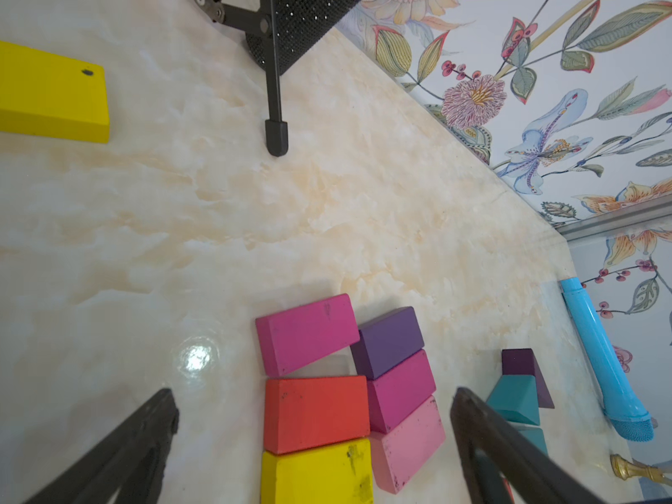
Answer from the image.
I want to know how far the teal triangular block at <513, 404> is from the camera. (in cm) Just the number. 26.2
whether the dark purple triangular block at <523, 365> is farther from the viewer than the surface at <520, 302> no
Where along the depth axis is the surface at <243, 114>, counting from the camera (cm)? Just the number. 18.4
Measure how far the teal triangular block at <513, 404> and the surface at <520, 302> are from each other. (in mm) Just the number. 174
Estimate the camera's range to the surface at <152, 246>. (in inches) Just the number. 5.1
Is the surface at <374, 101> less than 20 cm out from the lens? no
